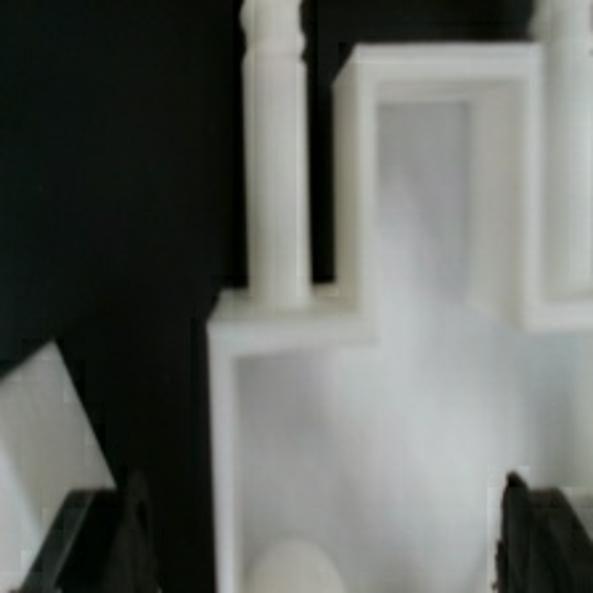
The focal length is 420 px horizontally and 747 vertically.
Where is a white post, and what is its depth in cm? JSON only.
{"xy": [273, 133], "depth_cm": 9.3}
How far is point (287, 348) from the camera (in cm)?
8.6
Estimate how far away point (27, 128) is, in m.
0.106
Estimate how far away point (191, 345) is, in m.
0.113
